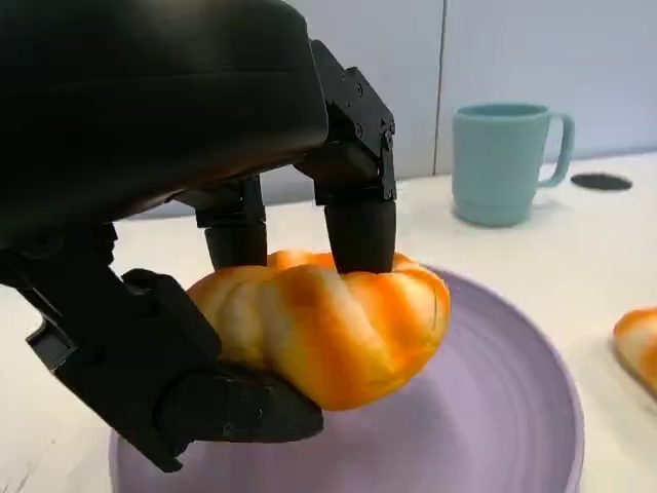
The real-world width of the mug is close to 10.2 centimetres.
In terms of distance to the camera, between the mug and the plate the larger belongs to the mug.
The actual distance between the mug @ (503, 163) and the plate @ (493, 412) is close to 21.1 centimetres.
